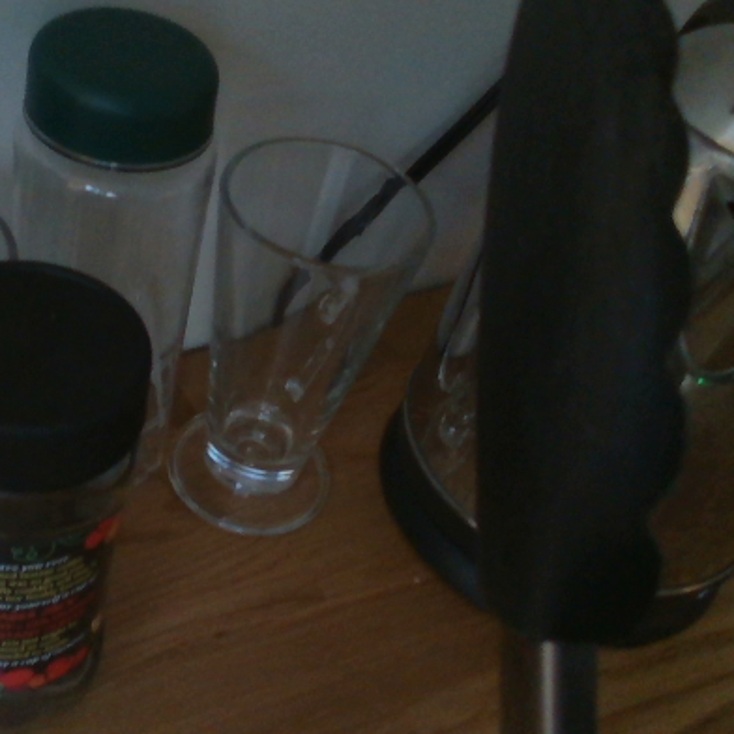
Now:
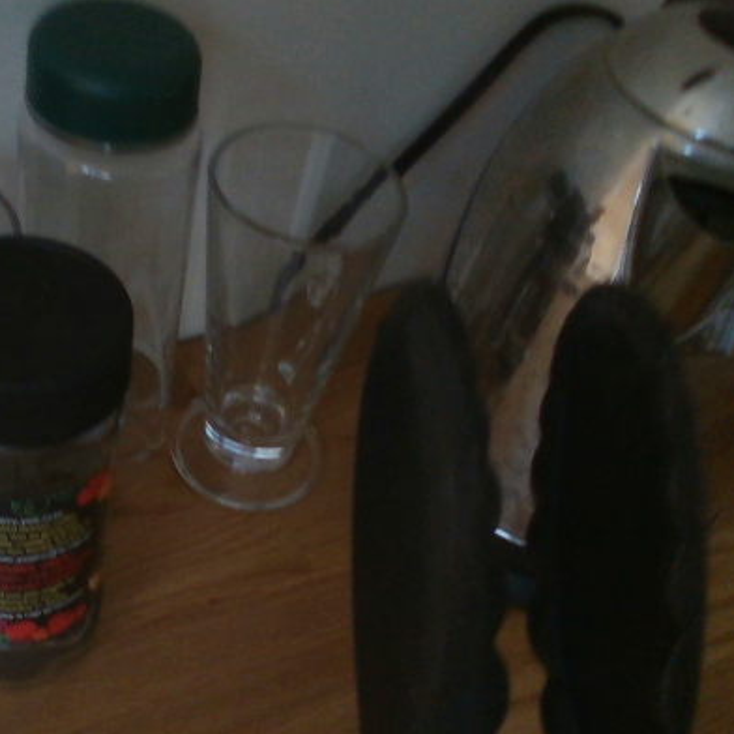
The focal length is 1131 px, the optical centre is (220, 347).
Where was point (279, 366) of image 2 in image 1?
[287, 383]
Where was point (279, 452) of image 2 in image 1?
[287, 475]
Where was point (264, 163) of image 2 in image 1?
[276, 174]
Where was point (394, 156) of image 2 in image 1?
[403, 161]
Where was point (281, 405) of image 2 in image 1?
[288, 424]
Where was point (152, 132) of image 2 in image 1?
[162, 145]
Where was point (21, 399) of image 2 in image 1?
[24, 447]
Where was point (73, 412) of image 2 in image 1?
[80, 459]
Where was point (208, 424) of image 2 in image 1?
[211, 444]
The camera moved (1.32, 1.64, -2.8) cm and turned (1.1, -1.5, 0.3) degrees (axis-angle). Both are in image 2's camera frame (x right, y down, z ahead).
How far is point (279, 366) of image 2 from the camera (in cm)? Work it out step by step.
In image 1: (287, 383)
Lens distortion: small
Without the rotation = (287, 383) rotated by (-1.1, 1.5, -0.3) degrees = (317, 404)
Shift in x = 317 - 279 = 38 px
Pixels from centre = 317 - 220 = 97 px
Depth = (focal length * move right - pixels from centre * move ahead) / shift = (1131 * 1.32 - 97 * (-2.8)) / 38 = (1492.92 - (-271.6)) / 38 = 1764.52 / 38 = 46.4 cm
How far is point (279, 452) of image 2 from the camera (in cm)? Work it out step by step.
In image 1: (287, 475)
Lens distortion: small
Without the rotation = (287, 475) rotated by (-1.1, 1.5, -0.3) degrees = (318, 497)
Shift in y = 497 - 452 = 45 px
Pixels from centre = 497 - 347 = 150 px
Depth = (focal length * move down - pixels from centre * move ahead) / shift = (1131 * 1.64 - 150 * (-2.8)) / 45 = (1854.84 - (-420)) / 45 = 2274.84 / 45 = 50.6 cm
